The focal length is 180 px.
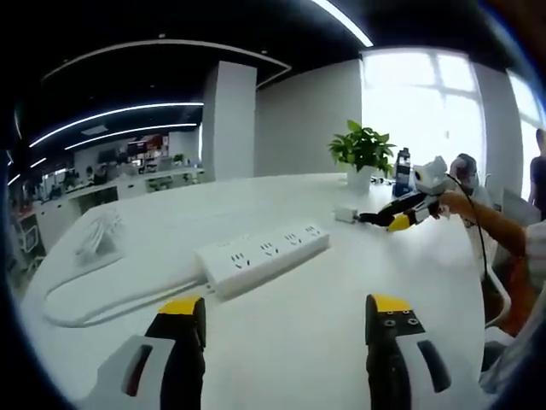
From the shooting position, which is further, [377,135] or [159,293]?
[377,135]

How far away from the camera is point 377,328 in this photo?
68 mm

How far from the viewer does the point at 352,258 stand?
0.269m

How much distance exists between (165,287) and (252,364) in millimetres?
148

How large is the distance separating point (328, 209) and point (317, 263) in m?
0.278

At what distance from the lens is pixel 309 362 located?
0.111 meters

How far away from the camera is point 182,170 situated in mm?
2363

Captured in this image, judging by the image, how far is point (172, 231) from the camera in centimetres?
34.1

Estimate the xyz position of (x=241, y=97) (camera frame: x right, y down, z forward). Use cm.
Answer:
(-67.9, -202.0, 261.9)

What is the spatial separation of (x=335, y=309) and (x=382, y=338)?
122 millimetres

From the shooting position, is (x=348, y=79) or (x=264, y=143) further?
(x=264, y=143)

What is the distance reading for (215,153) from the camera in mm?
2650

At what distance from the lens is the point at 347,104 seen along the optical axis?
205.2 centimetres

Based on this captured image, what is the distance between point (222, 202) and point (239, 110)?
2782mm

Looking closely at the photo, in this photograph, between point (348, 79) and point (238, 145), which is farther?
point (238, 145)

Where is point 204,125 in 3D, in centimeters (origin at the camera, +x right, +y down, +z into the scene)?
(-139.6, -160.6, 280.2)

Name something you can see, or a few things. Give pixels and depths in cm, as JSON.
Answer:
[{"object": "power strip", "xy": [262, 256], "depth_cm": 22.4}, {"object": "desk", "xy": [299, 282], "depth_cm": 21.7}]

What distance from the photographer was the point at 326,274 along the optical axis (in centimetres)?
23.1
